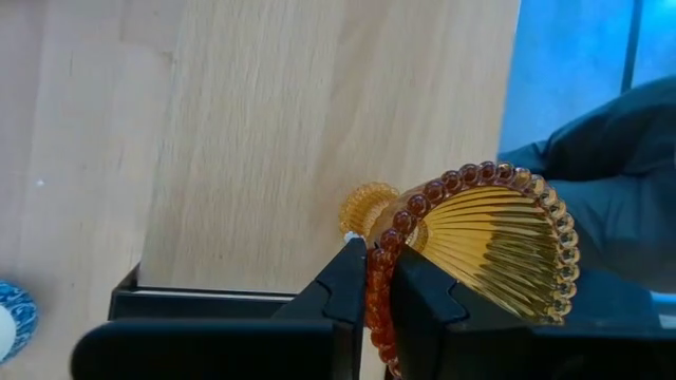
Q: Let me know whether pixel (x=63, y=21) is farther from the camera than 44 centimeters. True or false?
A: False
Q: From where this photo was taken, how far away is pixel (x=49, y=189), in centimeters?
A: 26.0 centimeters
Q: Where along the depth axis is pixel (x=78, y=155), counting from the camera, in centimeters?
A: 26.6 centimeters
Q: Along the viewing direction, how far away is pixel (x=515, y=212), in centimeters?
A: 11.3 centimeters
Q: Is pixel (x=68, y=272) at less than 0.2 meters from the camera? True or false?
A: False
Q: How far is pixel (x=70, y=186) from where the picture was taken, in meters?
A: 0.265 meters
